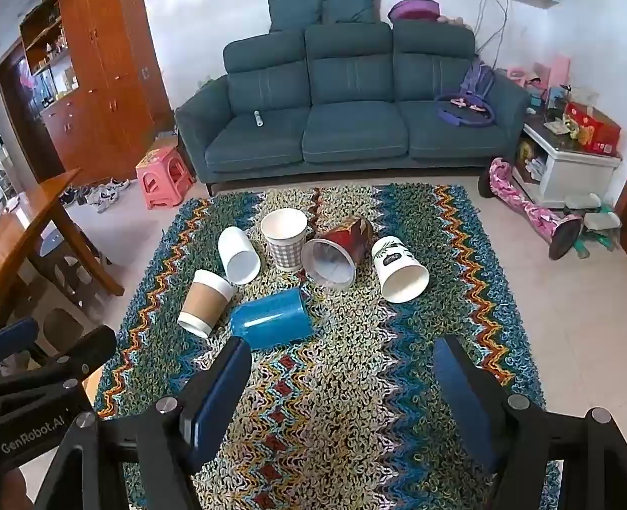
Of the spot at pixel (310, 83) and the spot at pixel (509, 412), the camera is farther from the spot at pixel (310, 83).
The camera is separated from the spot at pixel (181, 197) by 1.96 m.
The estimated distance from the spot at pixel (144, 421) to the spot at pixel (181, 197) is 2.12 m.
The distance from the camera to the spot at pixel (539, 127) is 1.33 m.
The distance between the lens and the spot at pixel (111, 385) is 0.39 m.
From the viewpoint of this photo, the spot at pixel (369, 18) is 1.59 m away.
